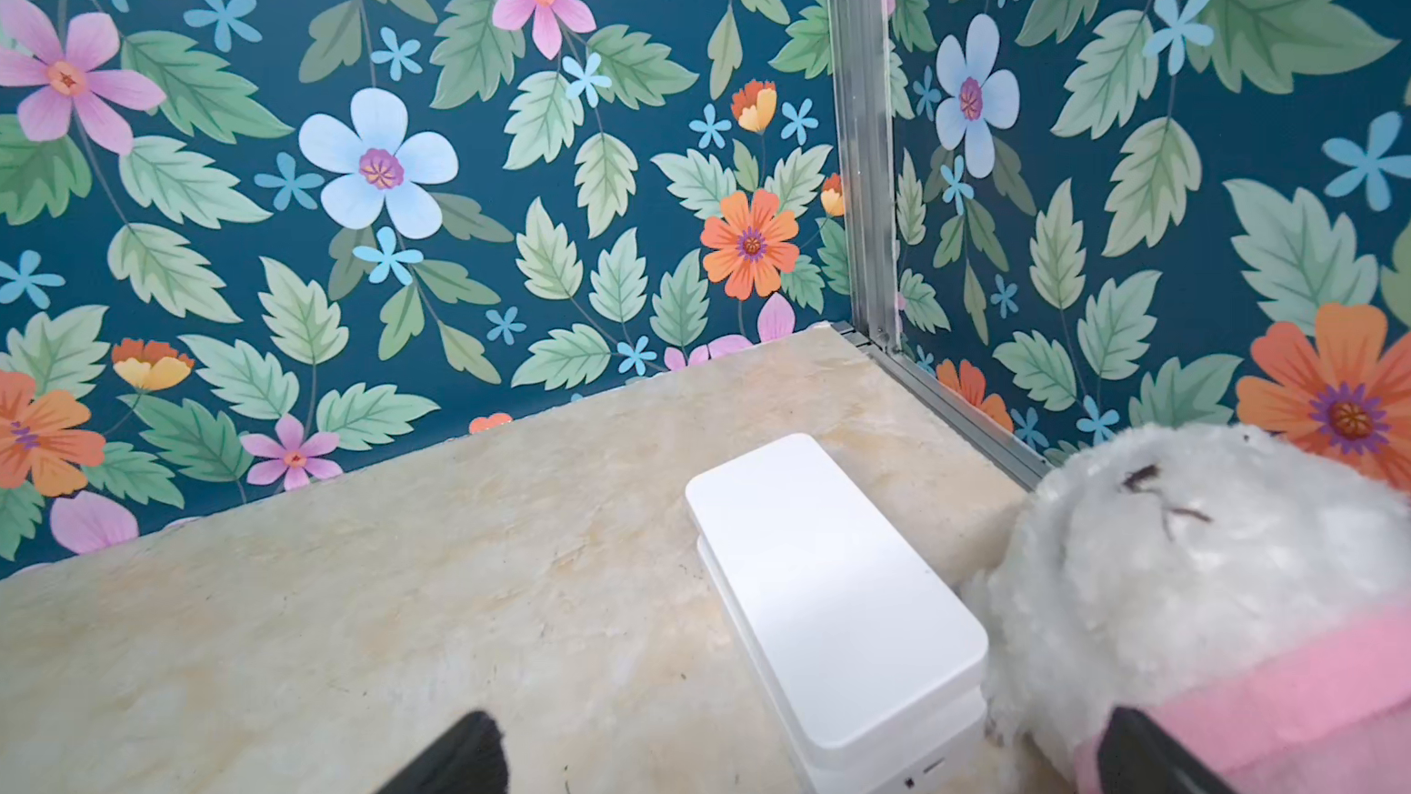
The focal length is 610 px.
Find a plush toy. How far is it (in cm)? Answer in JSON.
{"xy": [1209, 583], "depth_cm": 15.0}
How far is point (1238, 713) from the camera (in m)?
0.144
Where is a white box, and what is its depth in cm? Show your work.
Location: (827, 583)
Endpoints: (775, 441), (929, 788)
Apparent size = √((929 − 775)² + (788 − 441)²) = 380 px
Actual size ≈ 15.2 cm
Distance from the camera = focal length × actual size ÷ apparent size = 610 × 15.2 ÷ 380 = 24.4 cm
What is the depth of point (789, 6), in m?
0.461
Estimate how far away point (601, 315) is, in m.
0.495
